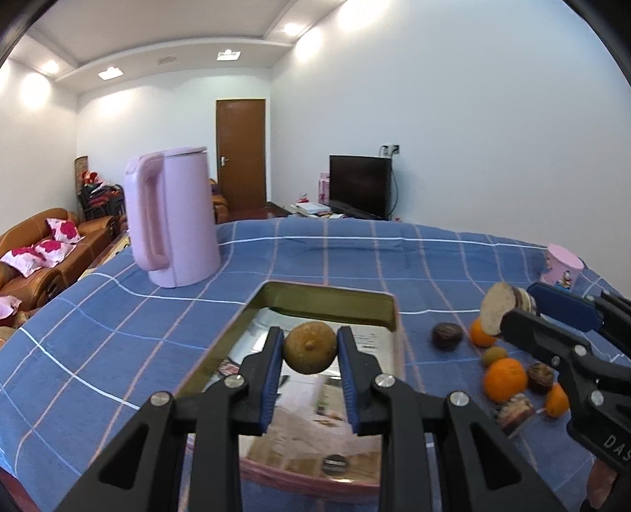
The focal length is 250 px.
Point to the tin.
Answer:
(392, 315)

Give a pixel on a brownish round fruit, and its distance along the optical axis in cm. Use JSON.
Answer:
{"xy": [309, 348], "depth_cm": 10.3}

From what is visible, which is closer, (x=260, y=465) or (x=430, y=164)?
(x=260, y=465)

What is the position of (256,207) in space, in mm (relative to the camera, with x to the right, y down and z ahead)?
(-1063, -885, 4374)

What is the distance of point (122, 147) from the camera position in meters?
2.81

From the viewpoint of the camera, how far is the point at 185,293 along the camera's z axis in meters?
0.33

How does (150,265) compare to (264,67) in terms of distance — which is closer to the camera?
(150,265)

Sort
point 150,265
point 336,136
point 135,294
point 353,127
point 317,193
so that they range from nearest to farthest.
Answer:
point 150,265
point 135,294
point 353,127
point 336,136
point 317,193

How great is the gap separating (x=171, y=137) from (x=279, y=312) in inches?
166.36

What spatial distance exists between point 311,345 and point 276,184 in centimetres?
415.1

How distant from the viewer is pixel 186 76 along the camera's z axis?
9.601ft

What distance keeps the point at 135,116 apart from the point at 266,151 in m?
2.47

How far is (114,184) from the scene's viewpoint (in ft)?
9.55

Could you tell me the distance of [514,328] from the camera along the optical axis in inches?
3.54

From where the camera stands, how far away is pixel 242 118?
367.4 centimetres

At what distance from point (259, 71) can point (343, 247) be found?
461.9cm

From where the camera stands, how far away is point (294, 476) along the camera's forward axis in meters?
0.09

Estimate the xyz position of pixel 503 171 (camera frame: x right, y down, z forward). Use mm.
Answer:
(962, -451, 944)

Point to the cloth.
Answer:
(94, 319)

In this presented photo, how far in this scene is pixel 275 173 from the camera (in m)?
4.00
